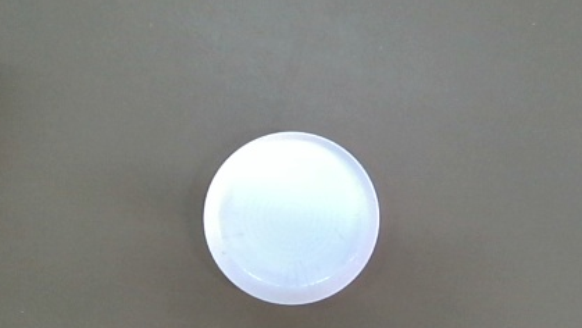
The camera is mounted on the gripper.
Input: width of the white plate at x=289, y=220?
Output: 7.3 in.
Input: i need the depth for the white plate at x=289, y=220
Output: 22.7 in.
